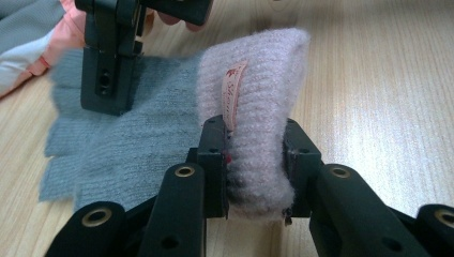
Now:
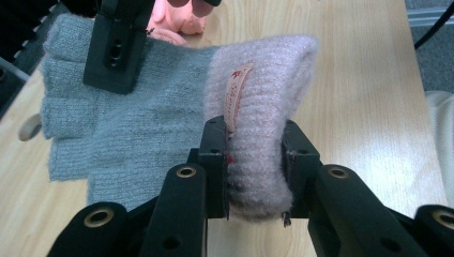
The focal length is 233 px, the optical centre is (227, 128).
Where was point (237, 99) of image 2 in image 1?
moved
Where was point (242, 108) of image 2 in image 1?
moved
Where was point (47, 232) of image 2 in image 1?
out of view
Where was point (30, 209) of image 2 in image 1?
out of view
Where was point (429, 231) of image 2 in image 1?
on the gripper
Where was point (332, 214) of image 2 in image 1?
on the gripper
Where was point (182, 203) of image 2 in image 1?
on the gripper
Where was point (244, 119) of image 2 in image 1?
moved
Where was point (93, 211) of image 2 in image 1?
on the gripper
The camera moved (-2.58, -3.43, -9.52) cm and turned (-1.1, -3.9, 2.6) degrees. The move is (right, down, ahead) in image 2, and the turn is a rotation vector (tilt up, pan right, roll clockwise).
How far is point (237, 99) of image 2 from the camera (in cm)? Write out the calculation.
Match in image 1: it moved, so can't triangulate
Depth by eye ≈ 9.9 cm
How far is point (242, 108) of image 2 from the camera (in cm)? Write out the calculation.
Match in image 1: it moved, so can't triangulate
Depth by eye ≈ 9.7 cm
